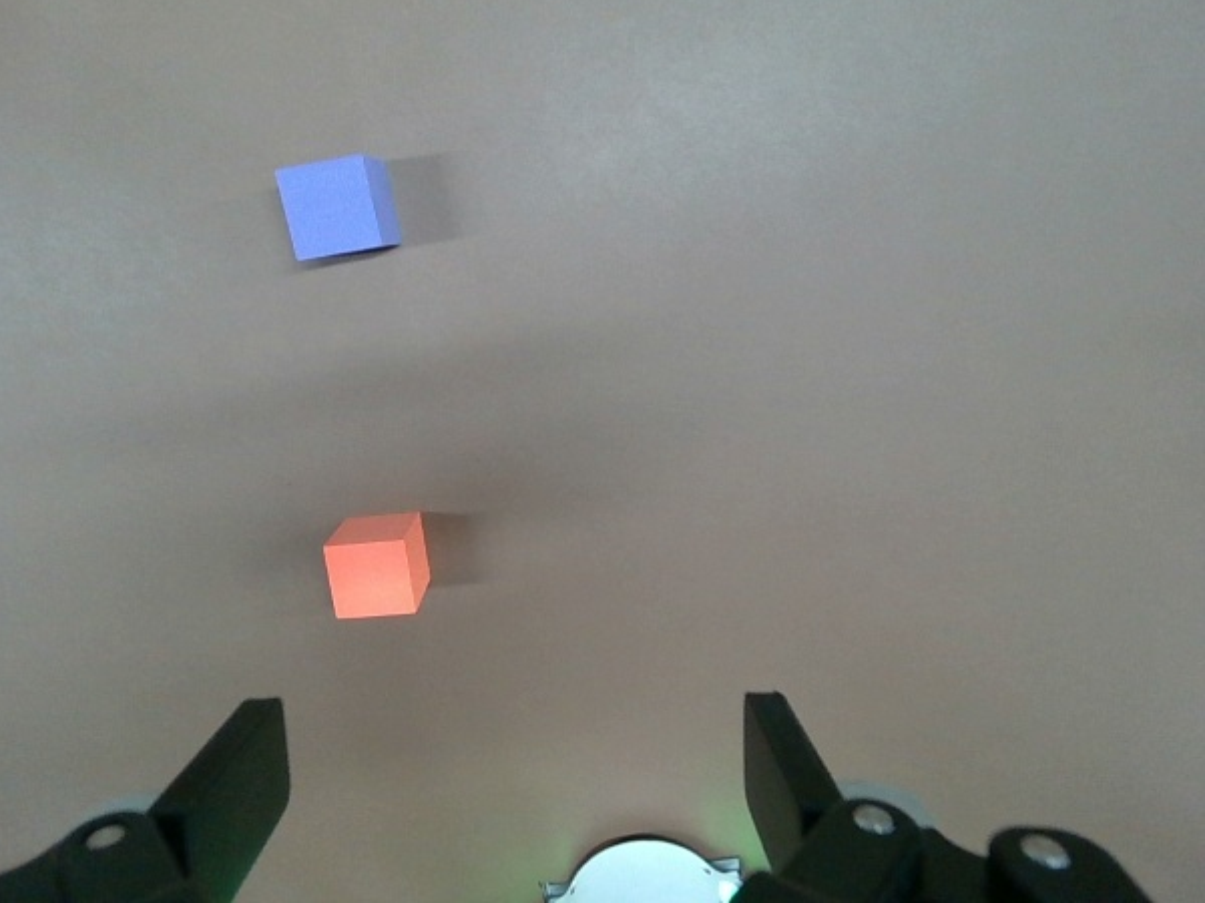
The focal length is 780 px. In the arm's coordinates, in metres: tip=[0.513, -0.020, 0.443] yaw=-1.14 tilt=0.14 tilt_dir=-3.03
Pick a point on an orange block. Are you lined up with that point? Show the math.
Orange block: at (376, 566)
Spot straight below the gripper: (571, 361)
Gap right in the image ~ -0.146 m
Gap up in the image ~ -0.144 m
Image right, in the arm's axes = (cos(yaw), sin(yaw)) = (cos(-1.14), sin(-1.14)) = (0.418, -0.909)
Image up, in the arm's axes = (-sin(yaw), cos(yaw)) = (0.909, 0.418)
Move = gap right * image right + gap up * image up = -0.146 * (0.418, -0.909) + (-0.144) * (0.909, 0.418) = (-0.192, 0.073) m
New position = tip + move = (0.513, -0.020) + (-0.192, 0.073) = (0.321, 0.053) m
Distance to move = sqrt((-0.192)**2 + 0.073**2) = 0.205 m
Lined up (within 0.02 m)? 0.205 >= 0.02, so no
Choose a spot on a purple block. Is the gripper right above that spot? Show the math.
Purple block: at (340, 209)
Spot straight below the gripper: (571, 361)
Gap right in the image ~ -0.148 m
Gap up in the image ~ 0.113 m
Image right, in the arm's axes = (cos(yaw), sin(yaw)) = (cos(-1.14), sin(-1.14)) = (0.418, -0.909)
Image up, in the arm's axes = (-sin(yaw), cos(yaw)) = (0.909, 0.418)
Move = gap right * image right + gap up * image up = -0.148 * (0.418, -0.909) + 0.113 * (0.909, 0.418) = (0.041, 0.182) m
New position = tip + move = (0.513, -0.020) + (0.041, 0.182) = (0.554, 0.162) m
Distance to move = sqrt(0.041**2 + 0.182**2) = 0.187 m
Lined up (within 0.02 m)? 0.187 >= 0.02, so no
